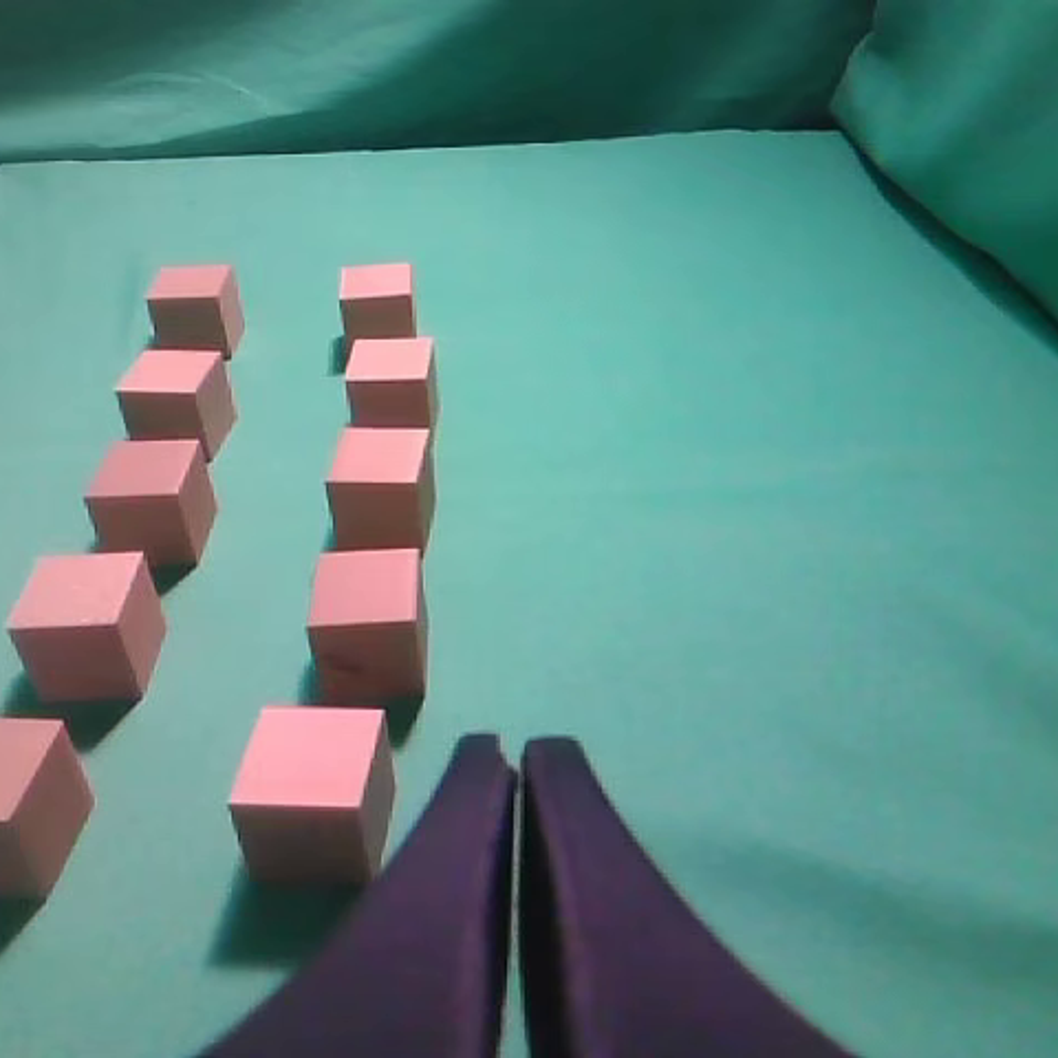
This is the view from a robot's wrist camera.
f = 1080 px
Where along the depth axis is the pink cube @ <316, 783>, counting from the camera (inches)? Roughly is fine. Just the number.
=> 9
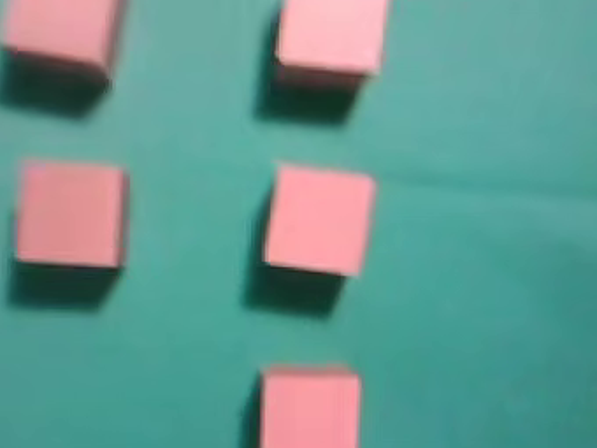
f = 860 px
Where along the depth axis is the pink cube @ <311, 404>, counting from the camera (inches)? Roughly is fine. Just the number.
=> 10
